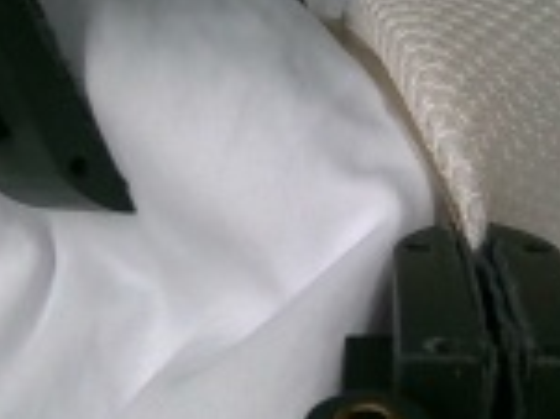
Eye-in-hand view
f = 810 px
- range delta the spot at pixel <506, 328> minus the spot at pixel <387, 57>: -3.2 inches
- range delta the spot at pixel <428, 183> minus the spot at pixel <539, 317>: 2.4 inches
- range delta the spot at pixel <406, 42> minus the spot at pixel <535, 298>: 3.1 inches
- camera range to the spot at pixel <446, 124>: 5.9 inches
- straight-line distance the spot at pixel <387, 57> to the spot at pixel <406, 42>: 0.2 inches
